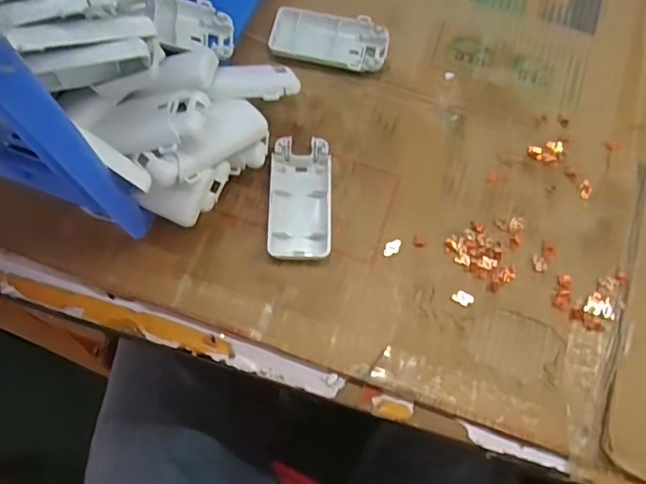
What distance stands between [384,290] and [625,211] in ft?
0.65

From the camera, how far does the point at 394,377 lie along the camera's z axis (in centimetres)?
37.4

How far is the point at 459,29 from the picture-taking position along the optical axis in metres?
0.47

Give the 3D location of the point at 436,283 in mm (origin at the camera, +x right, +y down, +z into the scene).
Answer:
(83, 30, 399)

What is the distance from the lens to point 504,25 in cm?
47.1

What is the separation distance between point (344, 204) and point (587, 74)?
0.24 meters

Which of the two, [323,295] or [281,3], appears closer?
[323,295]

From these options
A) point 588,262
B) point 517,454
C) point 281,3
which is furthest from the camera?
point 281,3

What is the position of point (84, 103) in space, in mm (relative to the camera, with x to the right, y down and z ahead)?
(-153, -89, 343)

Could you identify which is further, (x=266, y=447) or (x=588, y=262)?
(x=266, y=447)

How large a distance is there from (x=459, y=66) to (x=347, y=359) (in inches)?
10.25

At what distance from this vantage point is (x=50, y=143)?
0.878ft

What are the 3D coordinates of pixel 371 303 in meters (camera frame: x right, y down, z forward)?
(0.035, 0.044, 0.394)

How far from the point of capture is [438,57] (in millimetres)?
458

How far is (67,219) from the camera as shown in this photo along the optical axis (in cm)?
40.1

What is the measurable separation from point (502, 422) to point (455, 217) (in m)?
0.15

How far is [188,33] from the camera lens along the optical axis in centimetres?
41.3

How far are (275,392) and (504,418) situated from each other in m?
0.25

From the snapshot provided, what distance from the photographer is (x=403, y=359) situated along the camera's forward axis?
37.8 cm

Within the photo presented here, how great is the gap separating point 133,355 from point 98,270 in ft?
0.57

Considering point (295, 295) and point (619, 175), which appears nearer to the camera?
point (295, 295)

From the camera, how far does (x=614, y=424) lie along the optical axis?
370mm

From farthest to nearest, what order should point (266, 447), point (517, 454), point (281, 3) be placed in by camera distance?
point (266, 447) > point (281, 3) > point (517, 454)
